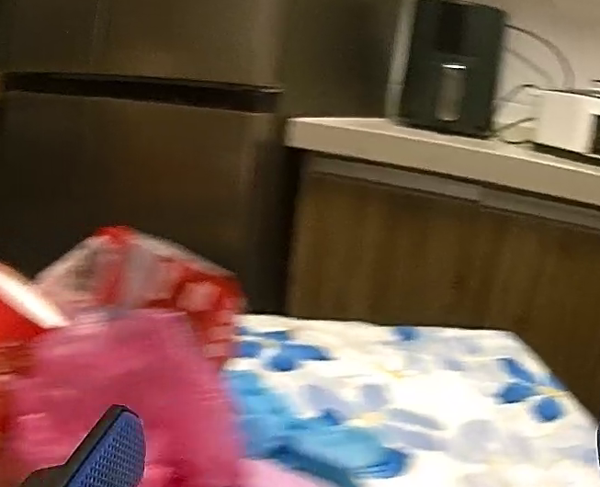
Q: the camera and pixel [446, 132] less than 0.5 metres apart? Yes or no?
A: No.
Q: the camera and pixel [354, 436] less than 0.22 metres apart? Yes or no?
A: No.
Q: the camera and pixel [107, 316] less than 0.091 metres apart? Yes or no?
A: No.
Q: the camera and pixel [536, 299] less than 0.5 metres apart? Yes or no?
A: No.
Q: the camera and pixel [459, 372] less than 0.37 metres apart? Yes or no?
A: No.
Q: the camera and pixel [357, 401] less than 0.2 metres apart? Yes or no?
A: No.
